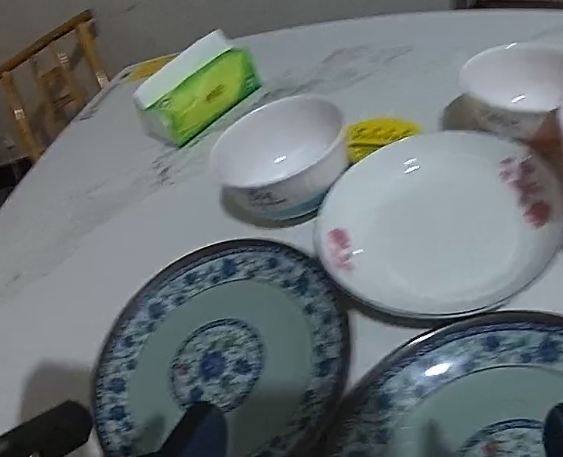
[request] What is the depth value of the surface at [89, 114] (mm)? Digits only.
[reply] 789
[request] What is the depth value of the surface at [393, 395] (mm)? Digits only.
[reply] 242
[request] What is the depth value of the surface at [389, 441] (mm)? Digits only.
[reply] 230
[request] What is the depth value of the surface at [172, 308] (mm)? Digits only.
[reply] 359
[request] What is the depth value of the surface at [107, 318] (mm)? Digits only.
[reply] 397
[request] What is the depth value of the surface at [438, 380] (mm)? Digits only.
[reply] 241
